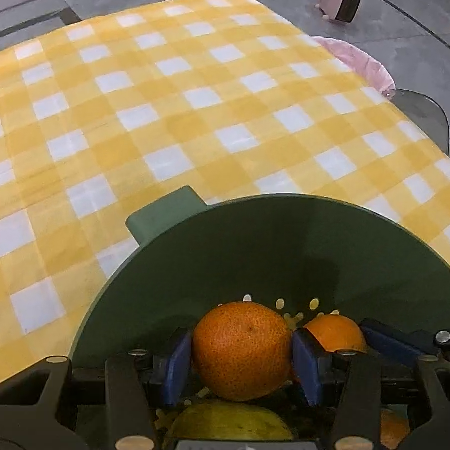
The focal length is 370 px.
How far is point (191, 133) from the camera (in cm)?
28.6
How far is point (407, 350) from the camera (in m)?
0.158
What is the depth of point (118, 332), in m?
0.142
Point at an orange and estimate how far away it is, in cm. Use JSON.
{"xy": [242, 339], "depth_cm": 14.5}
